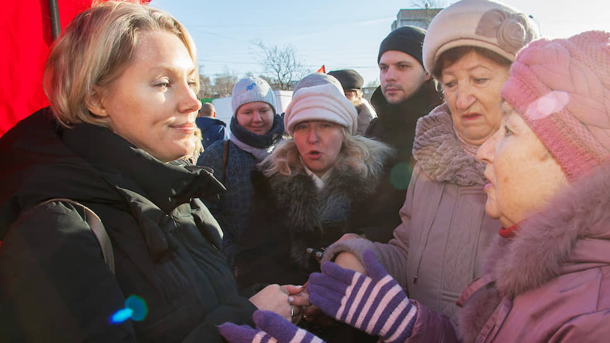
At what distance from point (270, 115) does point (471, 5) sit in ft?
8.01

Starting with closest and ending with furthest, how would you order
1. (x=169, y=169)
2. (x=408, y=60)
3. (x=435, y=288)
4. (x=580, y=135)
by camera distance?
(x=580, y=135) → (x=169, y=169) → (x=435, y=288) → (x=408, y=60)

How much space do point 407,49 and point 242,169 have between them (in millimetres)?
1803

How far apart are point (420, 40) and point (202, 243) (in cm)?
271

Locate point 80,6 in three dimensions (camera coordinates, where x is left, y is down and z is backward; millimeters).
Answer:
(1150, -844, -1864)

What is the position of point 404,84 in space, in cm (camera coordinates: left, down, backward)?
(-88, -77, -322)

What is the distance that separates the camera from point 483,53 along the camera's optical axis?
162cm

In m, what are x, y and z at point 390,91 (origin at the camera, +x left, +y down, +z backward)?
(-0.76, -0.71, -3.25)

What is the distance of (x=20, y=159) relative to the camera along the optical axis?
113cm

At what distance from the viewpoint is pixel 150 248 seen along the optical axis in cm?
114

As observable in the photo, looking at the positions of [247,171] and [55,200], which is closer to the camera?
[55,200]

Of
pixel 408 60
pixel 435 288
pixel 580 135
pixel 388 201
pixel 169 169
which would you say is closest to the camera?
pixel 580 135

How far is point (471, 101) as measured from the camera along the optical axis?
5.38 feet

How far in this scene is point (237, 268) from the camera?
8.02 feet

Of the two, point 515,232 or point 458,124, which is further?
point 458,124

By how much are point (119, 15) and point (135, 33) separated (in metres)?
0.08

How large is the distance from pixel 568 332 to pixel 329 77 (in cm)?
251

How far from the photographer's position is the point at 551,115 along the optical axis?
91cm

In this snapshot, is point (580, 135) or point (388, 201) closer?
point (580, 135)

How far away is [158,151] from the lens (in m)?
1.44

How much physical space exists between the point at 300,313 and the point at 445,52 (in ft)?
4.61

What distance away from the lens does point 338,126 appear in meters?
2.71

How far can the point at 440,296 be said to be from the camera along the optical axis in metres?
1.61
